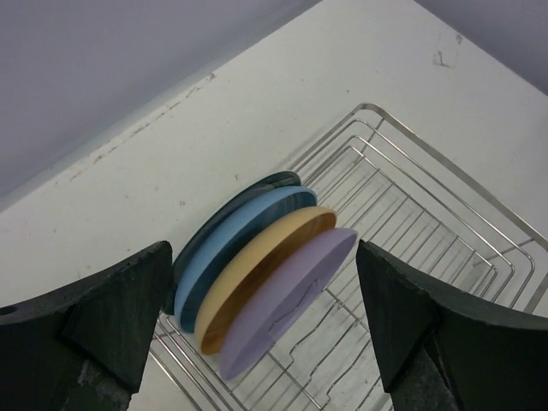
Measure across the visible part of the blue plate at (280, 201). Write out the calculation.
Real span ≈ 15.4 cm
Edge pixels: (175, 311), (294, 187)
Span in pixels = √((294 − 175)² + (311 − 187)²) = 172 px
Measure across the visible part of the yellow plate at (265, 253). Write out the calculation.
Real span ≈ 15.9 cm
Edge pixels: (195, 337), (317, 206)
Span in pixels = √((317 − 195)² + (337 − 206)²) = 179 px
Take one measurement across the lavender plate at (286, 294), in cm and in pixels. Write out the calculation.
Real span ≈ 16.7 cm
Edge pixels: (219, 370), (345, 228)
Span in pixels = √((345 − 219)² + (370 − 228)²) = 190 px
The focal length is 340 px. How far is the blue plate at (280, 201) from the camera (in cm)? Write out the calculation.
Distance = focal length × real span / span in pixels = 340 × 15.4 / 172 = 30.4 cm
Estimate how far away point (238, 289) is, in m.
0.265
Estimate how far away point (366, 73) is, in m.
0.608
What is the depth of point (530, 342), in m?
0.053
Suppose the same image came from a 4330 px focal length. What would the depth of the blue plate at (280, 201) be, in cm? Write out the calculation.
Distance = focal length × real span / span in pixels = 4330 × 15.4 / 172 = 387.7 cm
